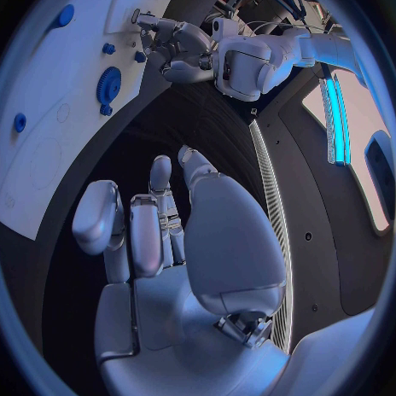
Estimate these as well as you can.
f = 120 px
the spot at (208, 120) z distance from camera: 1.25m
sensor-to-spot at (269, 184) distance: 1.61m
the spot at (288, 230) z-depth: 1.14m
